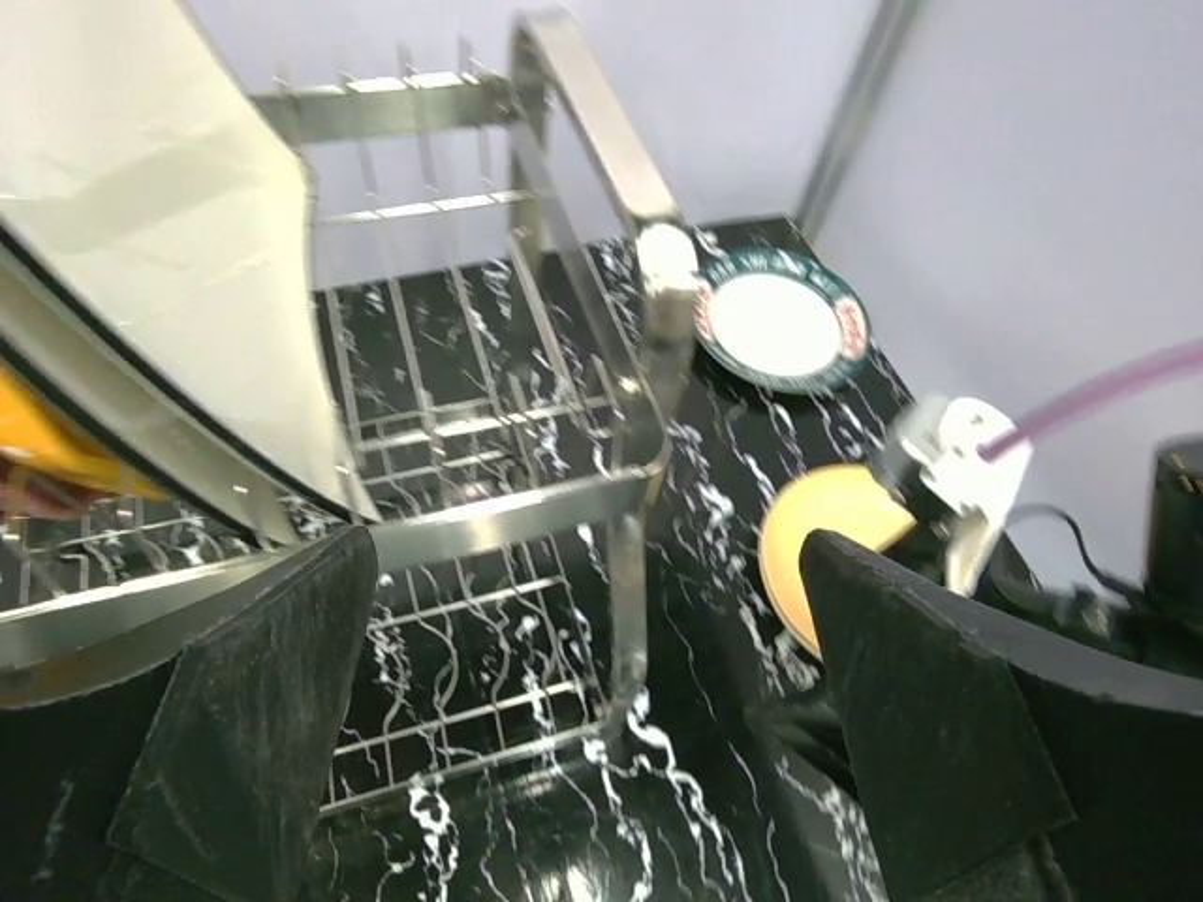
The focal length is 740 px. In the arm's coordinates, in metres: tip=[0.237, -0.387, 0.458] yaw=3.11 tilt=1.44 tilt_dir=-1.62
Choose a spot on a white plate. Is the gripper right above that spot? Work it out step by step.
White plate: pixel (151, 245)
Where the gripper would land: (523, 822)
Error right in the picture ≈ -0.126 m
Error up in the picture ≈ 0.097 m
Picture right, in the arm's axes = (cos(yaw), sin(yaw)) = (cos(3.11), sin(3.11)) = (-1.000, 0.032)
Picture up, in the arm's axes = (-sin(yaw), cos(yaw)) = (-0.032, -1.000)
Move = error right × picture right + error up × picture up = -0.126 × (-1.000, 0.032) + 0.097 × (-0.032, -1.000) = (0.123, -0.101) m
Target = tip + move = (0.237, -0.387) + (0.123, -0.101) = (0.360, -0.488) m
Distance to move = √(0.123² + (-0.101)²) = 0.159 m
Lined up (within 0.02 m)? 0.159 ≥ 0.02, so no
